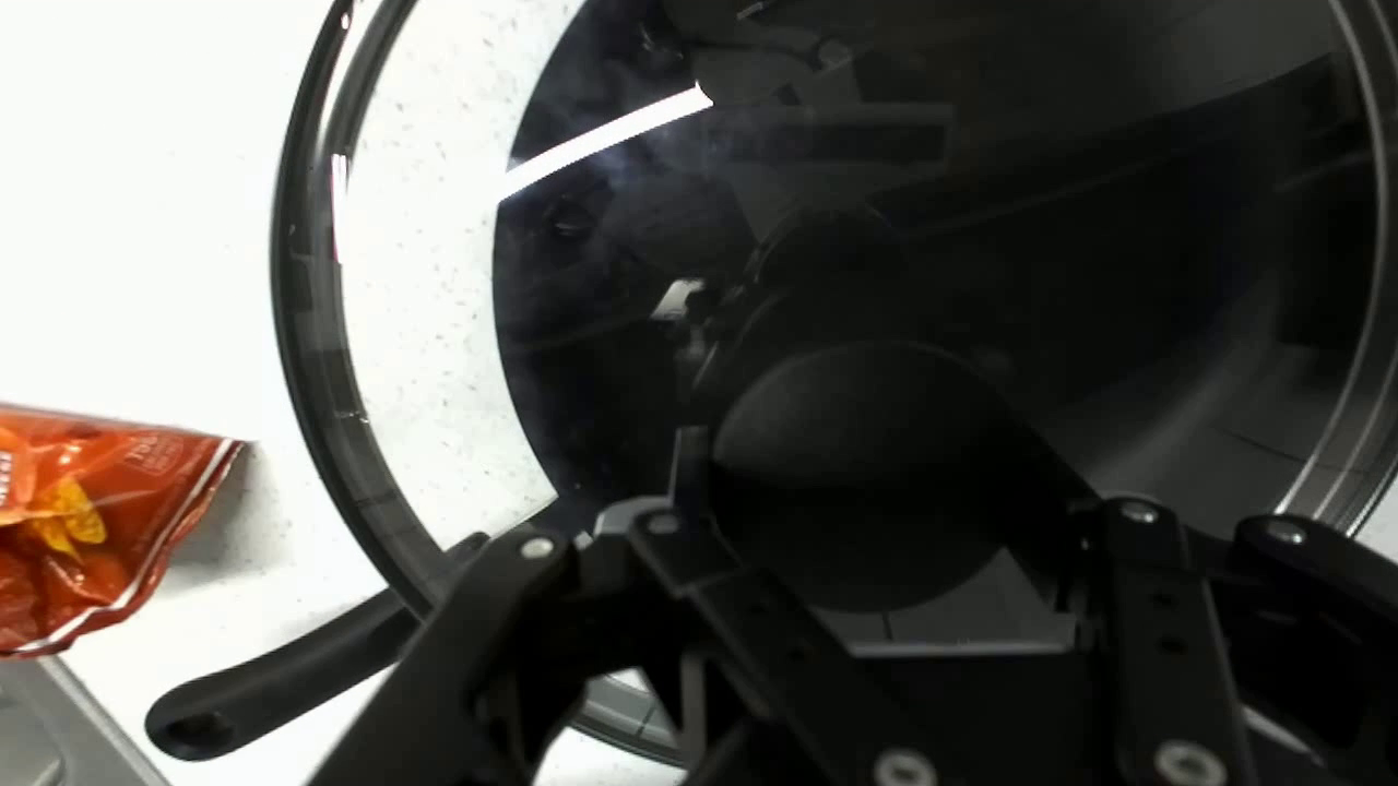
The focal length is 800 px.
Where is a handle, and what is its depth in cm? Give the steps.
Position in the image: (283, 673)
Edges: (271, 652), (300, 714)
Size in pixels = sqrt((300 - 271)^2 + (714 - 652)^2) = 68 px
Actual size: about 2.5 cm
Depth = focal length * actual size / size in pixels = 800 * 2.5 / 68 = 29.4 cm
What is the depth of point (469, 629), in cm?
9.8
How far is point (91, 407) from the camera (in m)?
0.337
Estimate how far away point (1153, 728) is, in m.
0.073
